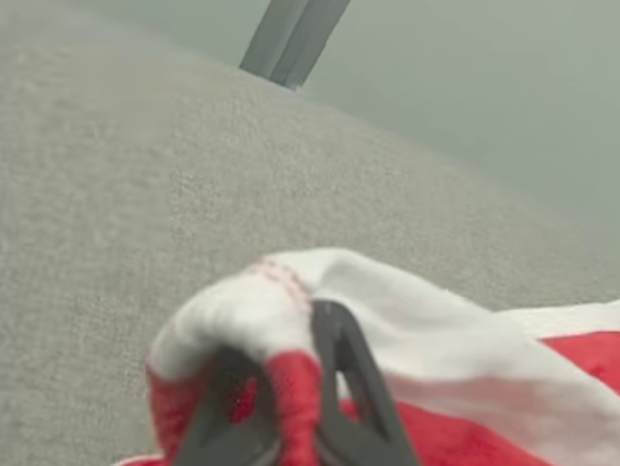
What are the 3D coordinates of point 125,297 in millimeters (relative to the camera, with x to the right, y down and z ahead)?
(-53, 19, 222)

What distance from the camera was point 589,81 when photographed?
803 mm

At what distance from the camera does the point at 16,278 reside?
208 mm

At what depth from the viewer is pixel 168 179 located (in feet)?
0.918

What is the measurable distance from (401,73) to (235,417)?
0.719 meters

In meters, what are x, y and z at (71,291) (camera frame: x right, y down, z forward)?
(-0.067, 0.016, 0.214)

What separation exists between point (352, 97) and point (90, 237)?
574 millimetres

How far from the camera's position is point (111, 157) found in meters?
0.273

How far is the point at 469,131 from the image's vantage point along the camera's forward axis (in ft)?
2.693

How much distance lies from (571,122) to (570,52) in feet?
0.260

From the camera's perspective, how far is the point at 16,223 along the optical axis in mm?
224

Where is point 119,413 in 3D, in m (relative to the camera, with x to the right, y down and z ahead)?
(-0.048, 0.045, 0.191)

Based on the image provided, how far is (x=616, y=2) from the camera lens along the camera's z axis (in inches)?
29.74

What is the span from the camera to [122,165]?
0.894ft

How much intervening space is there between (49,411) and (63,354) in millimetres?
19

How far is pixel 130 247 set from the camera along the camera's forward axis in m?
0.240
